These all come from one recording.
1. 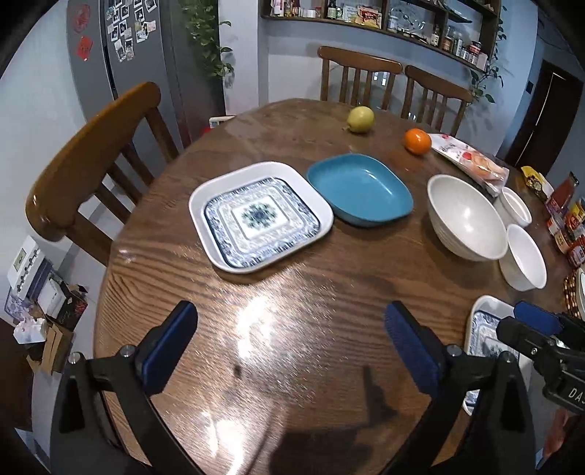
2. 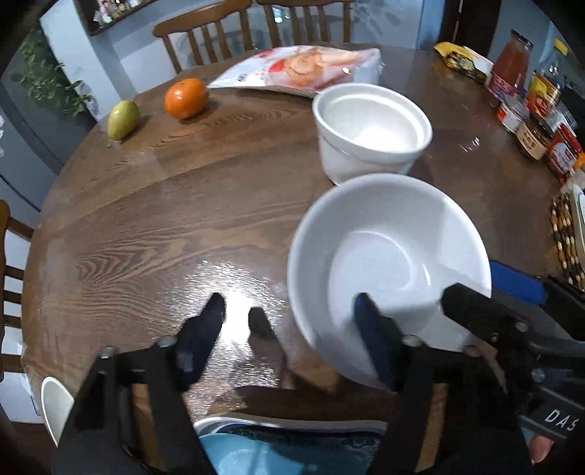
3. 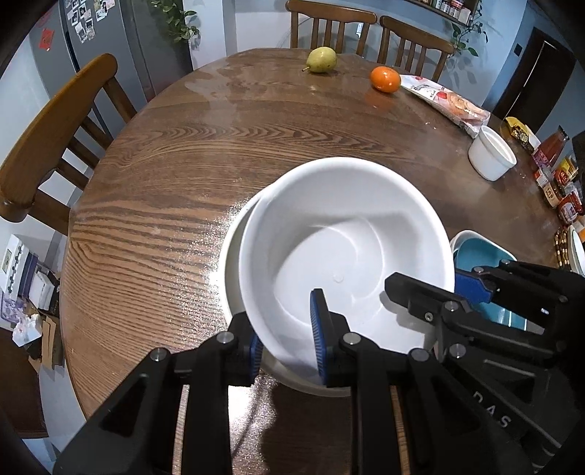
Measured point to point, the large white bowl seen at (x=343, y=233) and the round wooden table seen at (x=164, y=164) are 0.220 meters apart.
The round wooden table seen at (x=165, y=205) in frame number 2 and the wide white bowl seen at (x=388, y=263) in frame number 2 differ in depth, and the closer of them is the wide white bowl.
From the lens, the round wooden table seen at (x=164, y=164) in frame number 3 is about 0.225 meters away.
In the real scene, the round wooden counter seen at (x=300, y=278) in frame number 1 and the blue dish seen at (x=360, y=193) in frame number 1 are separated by 0.155 meters, point to point.
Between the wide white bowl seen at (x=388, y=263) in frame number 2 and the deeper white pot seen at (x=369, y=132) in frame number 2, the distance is 0.106 meters.
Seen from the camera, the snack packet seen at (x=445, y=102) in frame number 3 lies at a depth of 0.301 meters.
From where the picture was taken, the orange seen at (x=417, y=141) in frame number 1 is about 0.361 meters away.
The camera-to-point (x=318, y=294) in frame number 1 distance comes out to 0.212 meters.
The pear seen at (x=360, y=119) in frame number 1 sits 0.387 meters from the camera.
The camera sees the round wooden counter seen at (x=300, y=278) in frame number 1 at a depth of 0.221 meters.
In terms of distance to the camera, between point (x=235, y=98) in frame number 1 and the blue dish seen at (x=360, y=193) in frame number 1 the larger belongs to point (x=235, y=98) in frame number 1.
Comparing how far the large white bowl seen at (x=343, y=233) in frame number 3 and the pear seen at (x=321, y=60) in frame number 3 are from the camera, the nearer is the large white bowl.
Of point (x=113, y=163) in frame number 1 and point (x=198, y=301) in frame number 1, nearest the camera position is point (x=198, y=301) in frame number 1.
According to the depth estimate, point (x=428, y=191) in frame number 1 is 0.229 meters from the camera.
